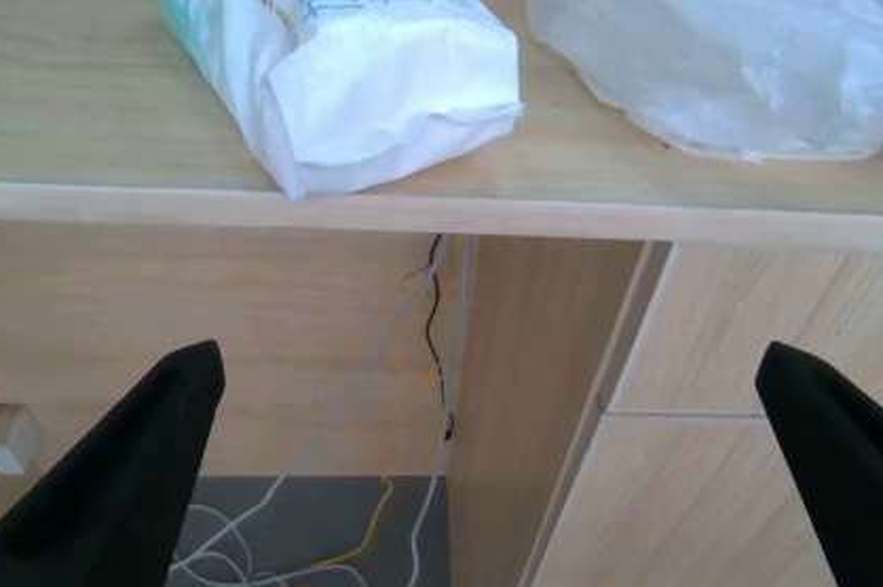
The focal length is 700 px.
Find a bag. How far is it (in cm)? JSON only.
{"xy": [368, 83], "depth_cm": 27.2}
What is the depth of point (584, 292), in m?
0.467
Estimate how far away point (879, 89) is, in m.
0.277
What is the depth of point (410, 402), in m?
1.156
